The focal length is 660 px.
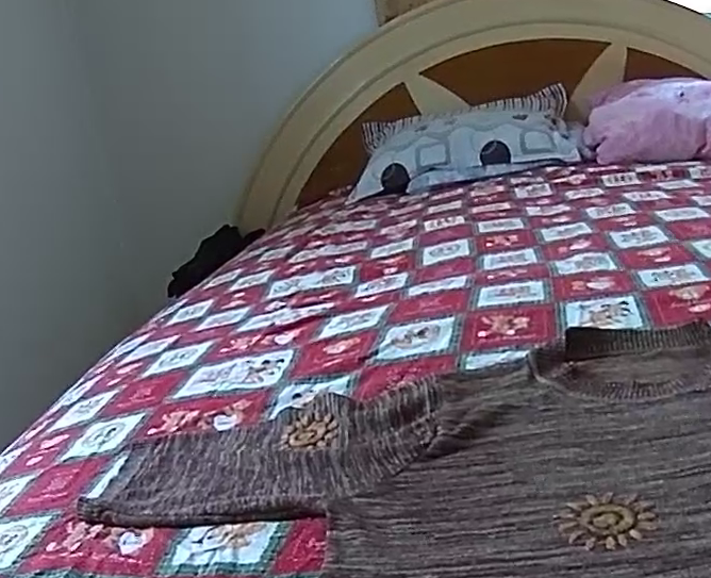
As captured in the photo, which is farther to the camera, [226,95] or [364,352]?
[226,95]

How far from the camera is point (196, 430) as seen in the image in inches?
24.84

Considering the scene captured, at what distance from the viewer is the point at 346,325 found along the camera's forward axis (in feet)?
2.566

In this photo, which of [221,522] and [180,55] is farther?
[180,55]

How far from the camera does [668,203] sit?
3.351 feet

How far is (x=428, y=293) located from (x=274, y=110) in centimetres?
149.4

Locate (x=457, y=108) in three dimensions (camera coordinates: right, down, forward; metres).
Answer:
(0.289, -0.562, 1.941)

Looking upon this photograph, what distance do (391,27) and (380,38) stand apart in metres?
0.049

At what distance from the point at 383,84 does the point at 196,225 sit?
810 millimetres

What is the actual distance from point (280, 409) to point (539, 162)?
1206mm

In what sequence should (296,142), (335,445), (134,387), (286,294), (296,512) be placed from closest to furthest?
1. (296,512)
2. (335,445)
3. (134,387)
4. (286,294)
5. (296,142)

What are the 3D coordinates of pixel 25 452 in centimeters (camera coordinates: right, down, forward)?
(-42.0, 17.6, 72.4)

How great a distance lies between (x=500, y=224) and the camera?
1.113 metres

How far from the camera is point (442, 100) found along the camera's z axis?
194.2 centimetres

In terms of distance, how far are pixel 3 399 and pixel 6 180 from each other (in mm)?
647

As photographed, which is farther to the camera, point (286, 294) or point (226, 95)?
point (226, 95)

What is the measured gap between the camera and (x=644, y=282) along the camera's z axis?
2.269ft

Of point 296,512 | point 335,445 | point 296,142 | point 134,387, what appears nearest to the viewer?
point 296,512

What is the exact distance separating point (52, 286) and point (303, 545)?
178.3cm

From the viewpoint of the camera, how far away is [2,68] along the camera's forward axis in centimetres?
179.5

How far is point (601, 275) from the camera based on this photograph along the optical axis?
2.408ft

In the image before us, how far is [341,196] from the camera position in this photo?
6.595 feet

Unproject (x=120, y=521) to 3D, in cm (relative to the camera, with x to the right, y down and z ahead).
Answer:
(-19.6, 17.5, 48.1)
